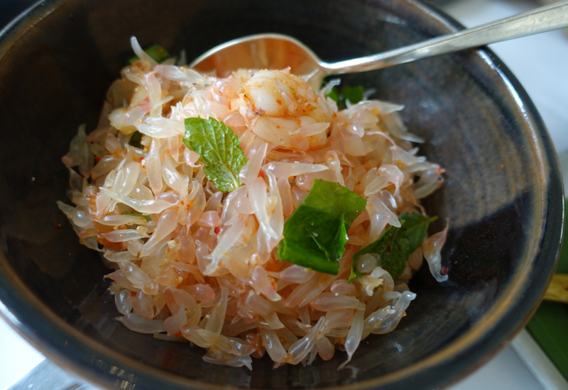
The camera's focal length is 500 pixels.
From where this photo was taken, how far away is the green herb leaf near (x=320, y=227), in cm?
About 14.9 centimeters from the camera.
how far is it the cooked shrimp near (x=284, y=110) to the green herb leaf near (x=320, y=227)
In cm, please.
Estimated: 3.9 centimeters.
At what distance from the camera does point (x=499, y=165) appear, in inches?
6.6 inches, roughly.
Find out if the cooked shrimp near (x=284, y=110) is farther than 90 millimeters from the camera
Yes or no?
Yes
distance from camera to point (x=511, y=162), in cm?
It's about 16.4 centimeters away.
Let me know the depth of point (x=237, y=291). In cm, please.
That's 14.9 centimeters.
